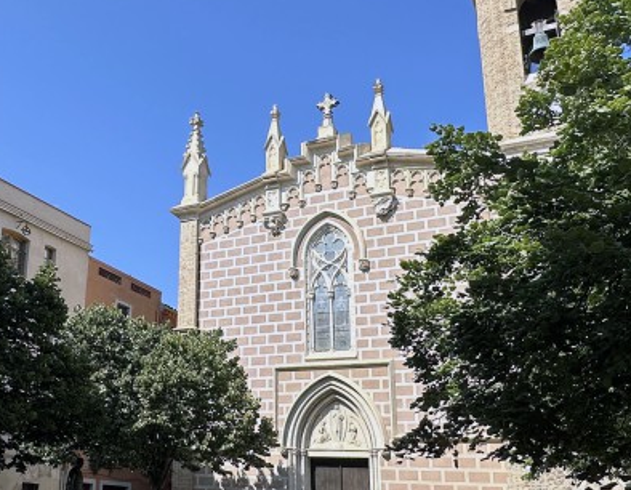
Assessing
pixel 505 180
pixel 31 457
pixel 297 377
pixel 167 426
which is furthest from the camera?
pixel 297 377

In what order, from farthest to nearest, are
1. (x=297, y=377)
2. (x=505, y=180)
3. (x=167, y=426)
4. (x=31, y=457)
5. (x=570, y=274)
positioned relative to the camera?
1. (x=297, y=377)
2. (x=167, y=426)
3. (x=31, y=457)
4. (x=505, y=180)
5. (x=570, y=274)

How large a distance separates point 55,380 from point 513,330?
9.82 m

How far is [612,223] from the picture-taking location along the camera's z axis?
7.49m

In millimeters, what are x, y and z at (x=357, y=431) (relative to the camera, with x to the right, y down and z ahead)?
(1192, 5532, 22885)

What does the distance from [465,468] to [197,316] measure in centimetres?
1008

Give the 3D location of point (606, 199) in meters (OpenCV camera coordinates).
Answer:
(2.81, -0.46, 7.66)

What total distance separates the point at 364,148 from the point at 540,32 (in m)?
6.51

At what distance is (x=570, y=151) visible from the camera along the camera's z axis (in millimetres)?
9005

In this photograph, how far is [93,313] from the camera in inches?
816

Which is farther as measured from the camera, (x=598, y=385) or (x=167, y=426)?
(x=167, y=426)

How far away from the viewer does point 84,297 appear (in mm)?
28925

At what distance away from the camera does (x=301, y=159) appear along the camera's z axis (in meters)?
25.5

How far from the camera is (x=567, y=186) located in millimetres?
7925

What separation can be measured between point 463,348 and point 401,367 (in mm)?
13620

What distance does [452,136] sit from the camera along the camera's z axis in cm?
939

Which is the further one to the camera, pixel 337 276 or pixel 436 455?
pixel 337 276

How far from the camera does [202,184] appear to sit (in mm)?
27448

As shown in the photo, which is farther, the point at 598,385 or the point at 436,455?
the point at 436,455

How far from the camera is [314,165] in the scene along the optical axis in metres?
25.5

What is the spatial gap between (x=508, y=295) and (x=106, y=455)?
13364mm

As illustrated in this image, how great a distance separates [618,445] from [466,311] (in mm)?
2457

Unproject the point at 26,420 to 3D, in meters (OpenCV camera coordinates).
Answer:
(-5.42, 3.29, 13.69)
